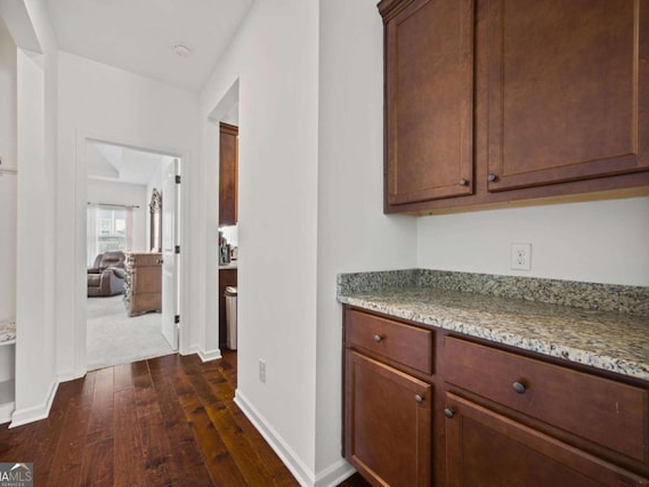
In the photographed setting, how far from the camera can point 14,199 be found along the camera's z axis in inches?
79.9

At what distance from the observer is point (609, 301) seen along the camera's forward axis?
1.06 meters

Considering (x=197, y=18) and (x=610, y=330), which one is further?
(x=197, y=18)

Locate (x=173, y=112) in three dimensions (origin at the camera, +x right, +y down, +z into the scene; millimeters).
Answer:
(-1476, -1289, 2889)

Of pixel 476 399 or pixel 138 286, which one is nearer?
pixel 476 399

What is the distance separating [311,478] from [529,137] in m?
1.64

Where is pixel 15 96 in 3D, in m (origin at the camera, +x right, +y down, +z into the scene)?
(-2.16, -1.03, 2.06)

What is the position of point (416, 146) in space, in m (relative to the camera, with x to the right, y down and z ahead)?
(0.43, -0.45, 1.36)

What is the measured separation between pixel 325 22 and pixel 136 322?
4319 mm

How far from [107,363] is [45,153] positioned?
6.14ft

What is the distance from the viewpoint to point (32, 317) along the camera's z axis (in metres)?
1.84

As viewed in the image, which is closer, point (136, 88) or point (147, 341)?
point (136, 88)

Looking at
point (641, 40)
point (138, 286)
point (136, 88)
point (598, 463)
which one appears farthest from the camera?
point (138, 286)

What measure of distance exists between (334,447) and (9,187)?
266cm

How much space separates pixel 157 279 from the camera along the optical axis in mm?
4656

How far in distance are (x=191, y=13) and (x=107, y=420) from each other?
8.93 ft

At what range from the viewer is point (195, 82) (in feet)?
9.31

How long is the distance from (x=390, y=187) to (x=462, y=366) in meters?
0.88

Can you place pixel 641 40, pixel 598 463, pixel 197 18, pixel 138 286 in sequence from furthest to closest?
pixel 138 286, pixel 197 18, pixel 641 40, pixel 598 463

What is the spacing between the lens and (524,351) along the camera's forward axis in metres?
0.79

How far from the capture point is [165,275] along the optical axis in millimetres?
3378

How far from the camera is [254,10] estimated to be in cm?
191

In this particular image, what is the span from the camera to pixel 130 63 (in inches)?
101
